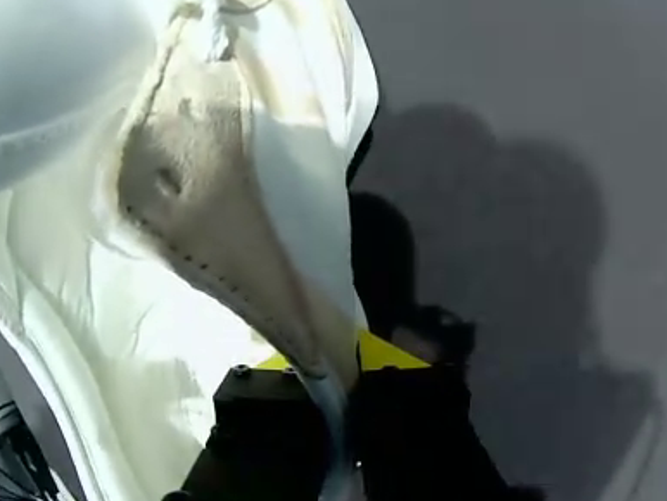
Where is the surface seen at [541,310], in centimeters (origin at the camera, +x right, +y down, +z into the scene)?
(11.9, 3.8, 18.6)

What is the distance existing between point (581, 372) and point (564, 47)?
0.679 ft

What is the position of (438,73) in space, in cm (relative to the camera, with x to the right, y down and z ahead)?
(6.0, -9.9, 18.4)

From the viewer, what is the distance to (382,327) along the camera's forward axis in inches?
7.78

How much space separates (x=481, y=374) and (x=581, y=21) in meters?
0.237

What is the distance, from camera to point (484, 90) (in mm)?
182

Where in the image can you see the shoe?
[125, 147]

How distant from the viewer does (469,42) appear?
180 millimetres

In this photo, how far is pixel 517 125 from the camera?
181mm

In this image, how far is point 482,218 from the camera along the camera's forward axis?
18.7 cm

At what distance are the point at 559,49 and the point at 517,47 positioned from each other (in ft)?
0.102

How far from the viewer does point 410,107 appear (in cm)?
18.8

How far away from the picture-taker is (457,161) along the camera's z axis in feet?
0.613

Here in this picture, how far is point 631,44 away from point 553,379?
0.235 metres

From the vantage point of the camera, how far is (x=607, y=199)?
176mm
